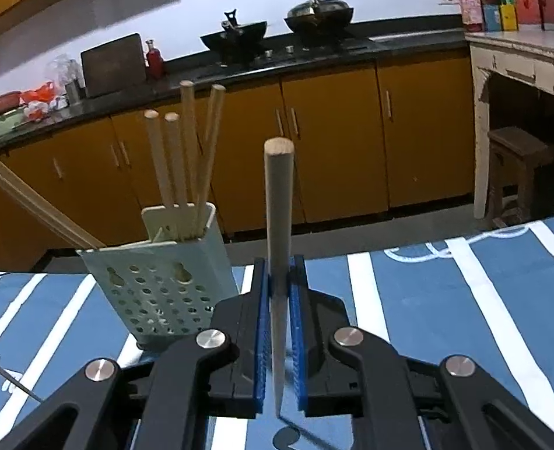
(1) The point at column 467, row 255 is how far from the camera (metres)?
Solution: About 0.404m from the camera.
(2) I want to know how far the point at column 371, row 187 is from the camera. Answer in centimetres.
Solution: The depth is 153.8cm.
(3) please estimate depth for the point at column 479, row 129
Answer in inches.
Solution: Around 49.7in.
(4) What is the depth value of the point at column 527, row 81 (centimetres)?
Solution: 79.8cm from the camera.
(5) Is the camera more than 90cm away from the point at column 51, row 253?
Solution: yes
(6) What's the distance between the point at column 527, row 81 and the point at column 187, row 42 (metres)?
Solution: That's roughly 1.674m.
